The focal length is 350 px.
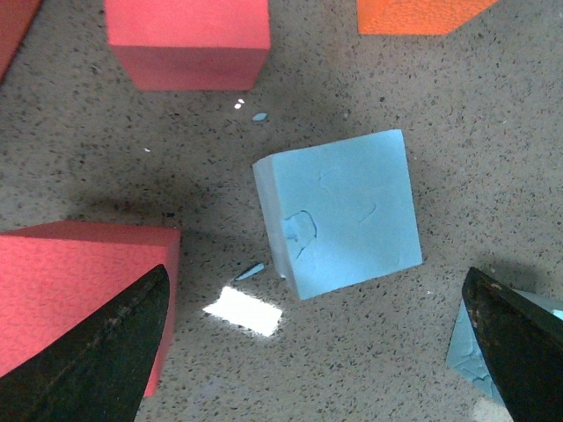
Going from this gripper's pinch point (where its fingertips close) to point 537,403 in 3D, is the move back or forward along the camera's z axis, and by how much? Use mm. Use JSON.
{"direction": "back", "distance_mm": 26}

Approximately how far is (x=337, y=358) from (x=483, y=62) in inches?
8.39

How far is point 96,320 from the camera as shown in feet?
0.24

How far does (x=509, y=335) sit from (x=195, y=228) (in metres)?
0.15

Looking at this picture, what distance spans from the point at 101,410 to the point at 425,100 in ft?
0.74

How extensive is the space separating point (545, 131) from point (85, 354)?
297mm

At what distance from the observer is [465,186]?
23.0 cm

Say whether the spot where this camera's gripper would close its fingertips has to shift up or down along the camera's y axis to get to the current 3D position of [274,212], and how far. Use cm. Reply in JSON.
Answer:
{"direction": "up", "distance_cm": 2.0}

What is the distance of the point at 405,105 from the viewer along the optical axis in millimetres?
216

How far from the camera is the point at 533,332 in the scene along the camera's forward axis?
76mm

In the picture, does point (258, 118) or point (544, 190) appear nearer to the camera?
point (258, 118)

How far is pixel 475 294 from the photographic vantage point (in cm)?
9.6

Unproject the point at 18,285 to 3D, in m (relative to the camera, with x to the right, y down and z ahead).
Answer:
(-0.090, 0.024, 0.119)

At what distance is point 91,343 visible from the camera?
6.8 cm

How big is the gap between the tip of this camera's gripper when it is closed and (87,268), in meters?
0.08

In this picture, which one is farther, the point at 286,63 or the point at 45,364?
the point at 286,63

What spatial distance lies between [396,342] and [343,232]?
117 millimetres

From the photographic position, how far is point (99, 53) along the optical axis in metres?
0.17

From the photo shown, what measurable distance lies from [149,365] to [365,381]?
0.554ft

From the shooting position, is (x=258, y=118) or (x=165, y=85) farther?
(x=258, y=118)

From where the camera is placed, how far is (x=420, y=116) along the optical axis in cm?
21.9

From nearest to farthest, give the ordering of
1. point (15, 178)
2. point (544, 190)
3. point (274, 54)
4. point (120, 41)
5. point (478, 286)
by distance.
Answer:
point (478, 286) → point (120, 41) → point (15, 178) → point (274, 54) → point (544, 190)

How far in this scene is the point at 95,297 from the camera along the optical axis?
0.407ft

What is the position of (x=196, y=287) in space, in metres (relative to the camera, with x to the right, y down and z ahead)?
(-0.046, 0.039, 0.191)

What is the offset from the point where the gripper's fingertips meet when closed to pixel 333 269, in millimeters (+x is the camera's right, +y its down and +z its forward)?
(11, 3, 43)

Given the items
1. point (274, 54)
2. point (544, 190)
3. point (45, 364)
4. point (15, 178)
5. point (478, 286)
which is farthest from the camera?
point (544, 190)

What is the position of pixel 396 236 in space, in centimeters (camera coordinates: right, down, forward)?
(5.0, 0.9, 15.1)
